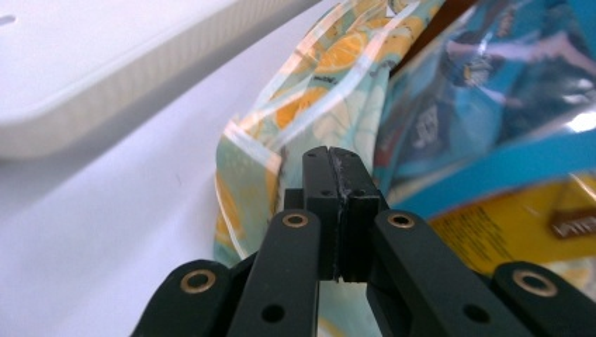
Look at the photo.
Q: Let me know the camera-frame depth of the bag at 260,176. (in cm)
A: 11
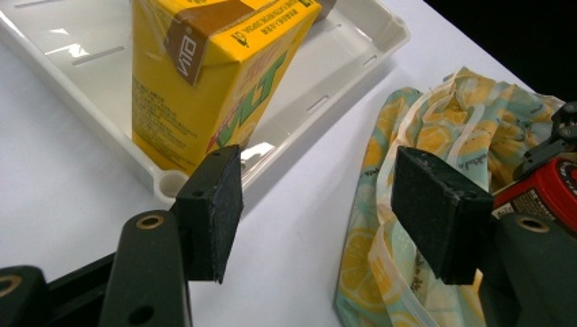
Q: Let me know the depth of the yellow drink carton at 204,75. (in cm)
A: 10
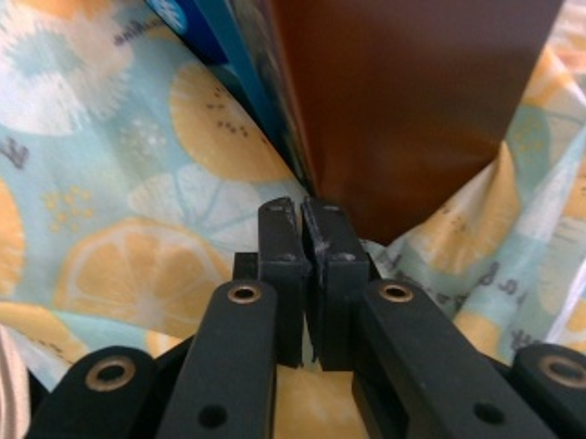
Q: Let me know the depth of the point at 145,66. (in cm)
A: 12
